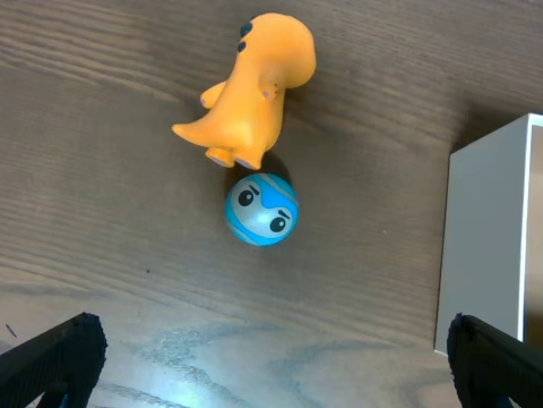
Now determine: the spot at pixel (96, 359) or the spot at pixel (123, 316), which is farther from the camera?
The spot at pixel (123, 316).
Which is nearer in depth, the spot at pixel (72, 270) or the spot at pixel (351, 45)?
The spot at pixel (72, 270).
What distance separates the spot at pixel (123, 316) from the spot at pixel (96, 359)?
~9.2 in.
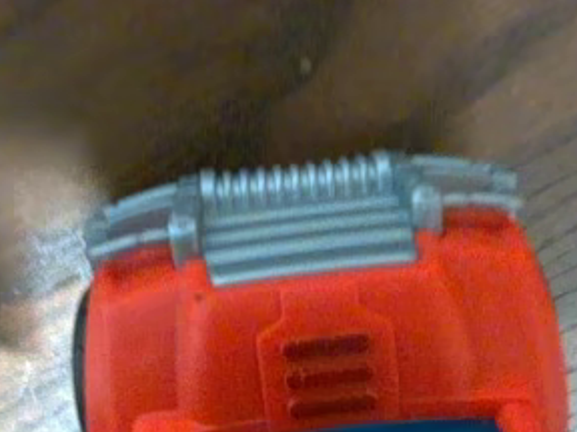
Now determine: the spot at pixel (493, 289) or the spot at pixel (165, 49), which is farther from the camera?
The spot at pixel (165, 49).
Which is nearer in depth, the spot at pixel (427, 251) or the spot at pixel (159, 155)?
The spot at pixel (427, 251).
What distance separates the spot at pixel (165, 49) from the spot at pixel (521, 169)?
~2.3 in.
